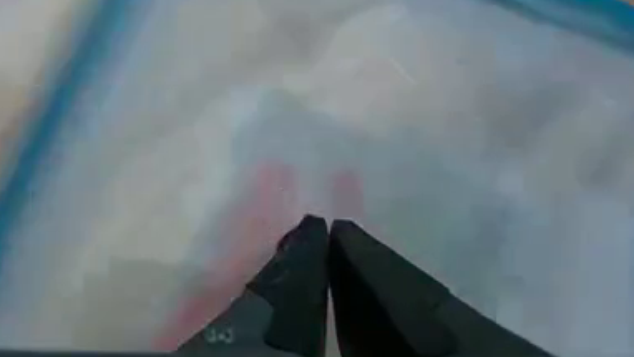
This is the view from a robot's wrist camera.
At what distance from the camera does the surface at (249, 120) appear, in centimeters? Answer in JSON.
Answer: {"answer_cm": 15.6}
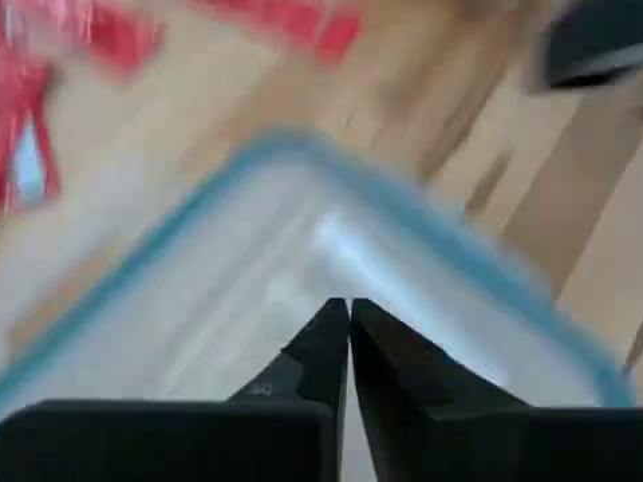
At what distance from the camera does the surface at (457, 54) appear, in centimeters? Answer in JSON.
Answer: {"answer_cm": 33.2}
